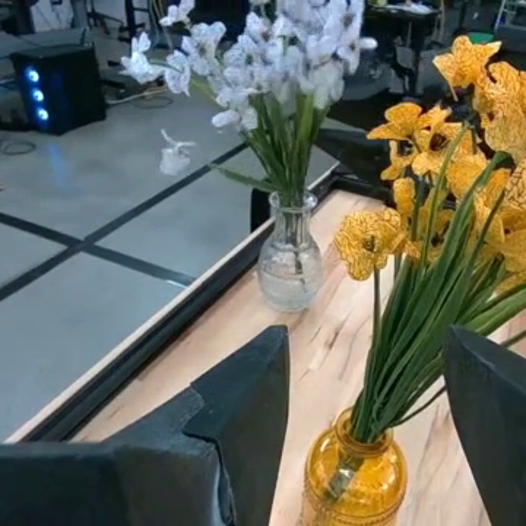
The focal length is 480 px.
### How far forward until the jaws are level with the amber vase seen at (354, 475) (inches)? Roughly is fine. Don't use digits.
Five inches

### Vertical offset of the amber vase seen at (354, 475) w.r.t. gripper axis, gripper frame. Report lengths in inches. Roughly is fine. Don't use digits.
Down six inches

